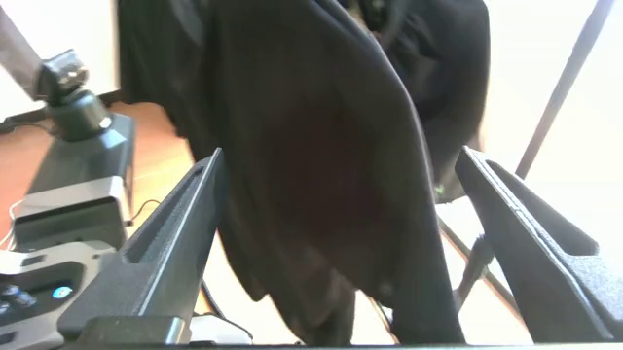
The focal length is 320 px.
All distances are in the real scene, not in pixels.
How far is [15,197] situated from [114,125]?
1785mm

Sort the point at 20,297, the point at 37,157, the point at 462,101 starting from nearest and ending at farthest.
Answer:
the point at 20,297, the point at 462,101, the point at 37,157

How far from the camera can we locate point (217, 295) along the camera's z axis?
48.19 inches

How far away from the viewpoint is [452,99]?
20.42 inches

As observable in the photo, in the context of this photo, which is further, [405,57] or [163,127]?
[163,127]

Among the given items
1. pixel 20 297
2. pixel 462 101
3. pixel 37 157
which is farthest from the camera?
pixel 37 157

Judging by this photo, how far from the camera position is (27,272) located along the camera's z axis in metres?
0.399

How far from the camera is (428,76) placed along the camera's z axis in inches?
20.04

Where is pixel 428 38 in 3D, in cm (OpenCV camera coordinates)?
(18.6, -21.3, 48.0)

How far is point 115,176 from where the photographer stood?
517 millimetres

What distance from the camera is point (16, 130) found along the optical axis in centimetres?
238.8

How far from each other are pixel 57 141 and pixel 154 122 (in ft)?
5.927

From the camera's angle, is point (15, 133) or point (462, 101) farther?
point (15, 133)

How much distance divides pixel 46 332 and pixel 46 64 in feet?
1.289

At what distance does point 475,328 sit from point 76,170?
1.237 meters

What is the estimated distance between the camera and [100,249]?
42.7 centimetres

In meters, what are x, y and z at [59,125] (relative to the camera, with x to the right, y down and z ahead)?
(-0.440, -0.090, 0.551)

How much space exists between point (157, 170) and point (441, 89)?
68.58 inches

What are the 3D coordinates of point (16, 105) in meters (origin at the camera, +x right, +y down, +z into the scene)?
(-2.228, -0.543, 2.369)

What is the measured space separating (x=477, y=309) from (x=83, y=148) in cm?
127.2

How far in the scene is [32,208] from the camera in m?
0.467

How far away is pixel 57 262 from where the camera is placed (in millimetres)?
408

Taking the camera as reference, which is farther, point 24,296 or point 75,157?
point 75,157
